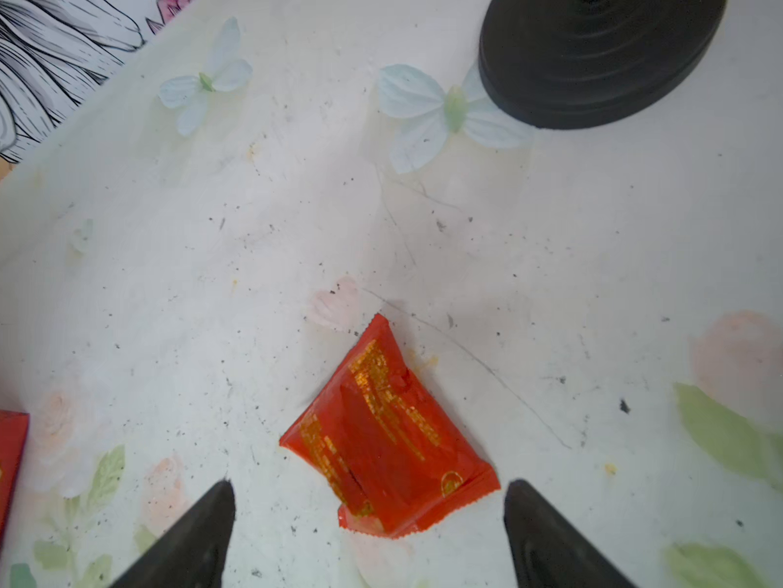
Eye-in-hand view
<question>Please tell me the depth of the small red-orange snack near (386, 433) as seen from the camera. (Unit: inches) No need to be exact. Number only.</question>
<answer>6</answer>
